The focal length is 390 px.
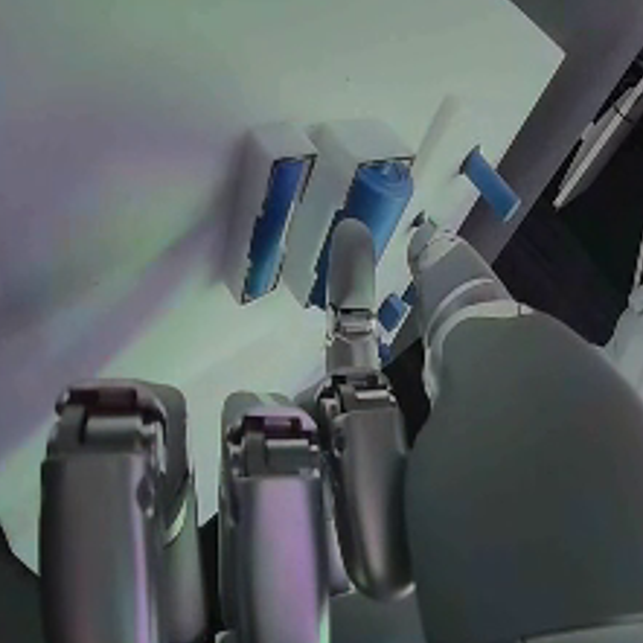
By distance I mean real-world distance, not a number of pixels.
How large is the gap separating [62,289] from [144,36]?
5.9 cm

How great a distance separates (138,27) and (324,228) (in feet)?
0.299

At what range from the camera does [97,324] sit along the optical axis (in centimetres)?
11.9

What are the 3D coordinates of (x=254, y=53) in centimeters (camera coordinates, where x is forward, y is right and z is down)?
(9.9, -2.0, -5.8)

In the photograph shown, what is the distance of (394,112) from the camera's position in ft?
0.524

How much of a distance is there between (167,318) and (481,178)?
0.191 metres

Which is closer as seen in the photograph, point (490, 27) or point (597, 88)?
point (490, 27)

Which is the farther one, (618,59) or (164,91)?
(618,59)

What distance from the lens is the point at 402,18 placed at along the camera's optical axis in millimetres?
124

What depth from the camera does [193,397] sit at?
198 mm

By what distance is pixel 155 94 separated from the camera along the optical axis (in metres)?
0.088

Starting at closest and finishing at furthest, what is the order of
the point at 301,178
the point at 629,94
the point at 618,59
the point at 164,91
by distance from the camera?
the point at 164,91 < the point at 301,178 < the point at 618,59 < the point at 629,94

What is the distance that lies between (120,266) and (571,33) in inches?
12.63

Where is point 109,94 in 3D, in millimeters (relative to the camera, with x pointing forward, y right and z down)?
(80, -50, -41)

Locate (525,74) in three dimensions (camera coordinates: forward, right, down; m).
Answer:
(0.223, 0.132, -0.140)

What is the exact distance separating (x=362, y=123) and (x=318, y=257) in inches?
1.85

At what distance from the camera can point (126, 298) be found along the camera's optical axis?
0.123m

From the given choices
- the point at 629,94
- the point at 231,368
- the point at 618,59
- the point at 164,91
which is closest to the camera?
the point at 164,91

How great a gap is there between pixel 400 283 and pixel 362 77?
200 mm

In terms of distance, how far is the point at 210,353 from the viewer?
0.608 feet

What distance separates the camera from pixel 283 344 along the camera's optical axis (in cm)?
24.0

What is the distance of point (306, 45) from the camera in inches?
4.26

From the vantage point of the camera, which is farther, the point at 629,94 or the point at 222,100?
the point at 629,94
